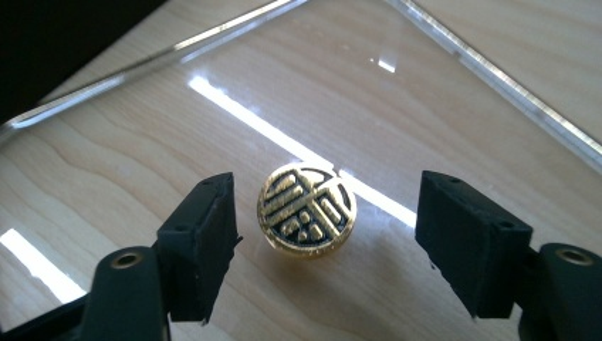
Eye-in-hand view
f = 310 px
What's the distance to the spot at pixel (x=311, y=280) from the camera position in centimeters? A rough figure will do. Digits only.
12

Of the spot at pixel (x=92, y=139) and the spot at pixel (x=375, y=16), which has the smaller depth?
spot at pixel (x=92, y=139)

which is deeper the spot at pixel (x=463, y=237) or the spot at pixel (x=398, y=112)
spot at pixel (x=398, y=112)

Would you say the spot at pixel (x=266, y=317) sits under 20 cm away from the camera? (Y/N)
Y.

